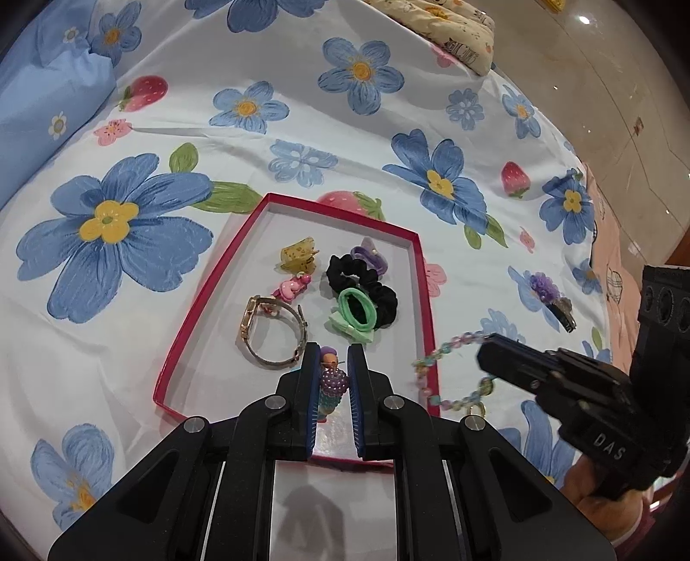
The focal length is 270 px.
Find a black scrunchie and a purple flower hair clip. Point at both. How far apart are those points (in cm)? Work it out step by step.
Black scrunchie: at (343, 267), depth ~ 27.6 cm
Purple flower hair clip: at (365, 252), depth ~ 31.2 cm
Offset across the image ~ 3.4 cm
Depth offset = 31.2 - 27.6 = 3.6 cm
Straight-line distance = sqrt(offset across the image**2 + depth offset**2) = sqrt(3.4**2 + 3.6**2) = 5.0 cm
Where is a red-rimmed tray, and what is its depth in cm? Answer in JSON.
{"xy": [209, 376], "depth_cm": 18.3}
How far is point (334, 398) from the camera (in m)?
0.12
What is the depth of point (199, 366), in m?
0.18
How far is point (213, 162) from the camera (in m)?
0.35
